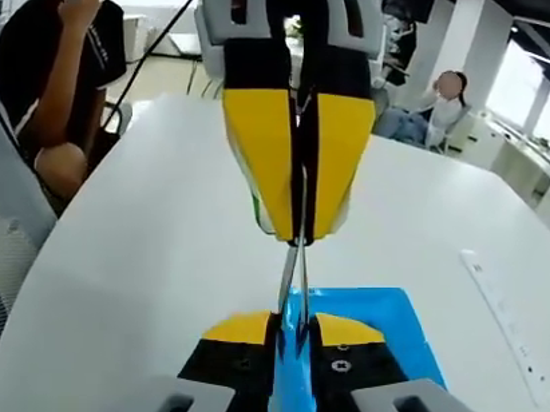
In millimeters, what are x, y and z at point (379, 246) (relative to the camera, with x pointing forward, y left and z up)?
(370, -143, -58)

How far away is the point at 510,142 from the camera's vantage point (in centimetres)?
212.3

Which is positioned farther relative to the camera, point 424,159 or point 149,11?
point 149,11

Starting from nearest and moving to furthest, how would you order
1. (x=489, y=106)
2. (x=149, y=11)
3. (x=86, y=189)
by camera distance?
(x=86, y=189)
(x=149, y=11)
(x=489, y=106)

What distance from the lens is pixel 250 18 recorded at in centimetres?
8.8

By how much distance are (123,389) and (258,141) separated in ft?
0.694

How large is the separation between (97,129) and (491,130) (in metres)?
3.476

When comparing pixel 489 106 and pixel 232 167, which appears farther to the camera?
pixel 489 106

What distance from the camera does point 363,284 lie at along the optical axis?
12.18 inches

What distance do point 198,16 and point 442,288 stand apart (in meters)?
0.397

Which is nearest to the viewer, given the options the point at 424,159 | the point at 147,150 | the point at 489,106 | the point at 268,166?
the point at 268,166

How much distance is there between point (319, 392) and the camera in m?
0.066

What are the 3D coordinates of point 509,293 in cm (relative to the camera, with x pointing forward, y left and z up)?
(33.7, -38.6, -15.7)

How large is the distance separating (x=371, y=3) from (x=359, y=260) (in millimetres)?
297

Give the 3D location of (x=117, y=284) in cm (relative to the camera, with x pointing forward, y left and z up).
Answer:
(23.3, 15.0, -7.6)

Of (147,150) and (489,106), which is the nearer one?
(147,150)

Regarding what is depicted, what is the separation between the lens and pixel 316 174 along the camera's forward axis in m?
0.085

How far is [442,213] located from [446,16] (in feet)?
15.434

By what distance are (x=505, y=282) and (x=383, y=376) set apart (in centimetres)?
47.8

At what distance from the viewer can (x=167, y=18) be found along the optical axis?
3.333 m

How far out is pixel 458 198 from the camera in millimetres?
569

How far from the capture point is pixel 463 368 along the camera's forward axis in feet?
0.743

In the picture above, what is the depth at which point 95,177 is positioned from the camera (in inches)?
13.23
